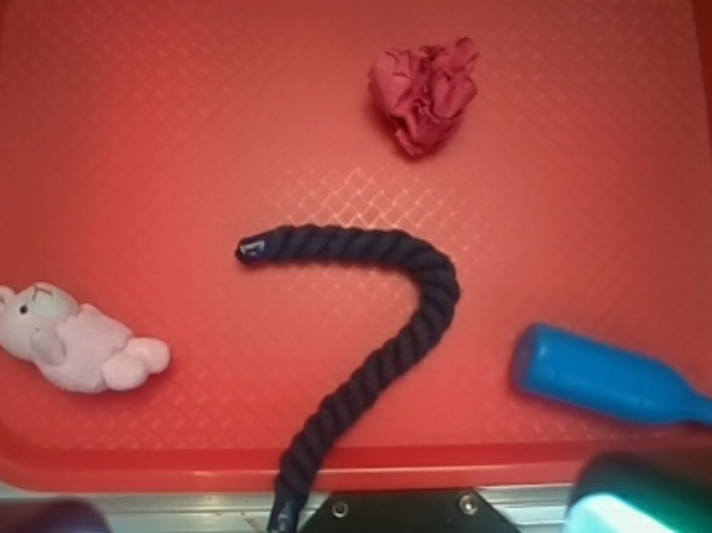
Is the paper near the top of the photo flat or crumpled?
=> It is crumpled.
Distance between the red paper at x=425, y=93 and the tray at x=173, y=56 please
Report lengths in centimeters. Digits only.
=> 13.2
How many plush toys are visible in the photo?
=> One.
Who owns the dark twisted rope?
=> The photo cannot show who owns it.
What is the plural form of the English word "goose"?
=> Geese.
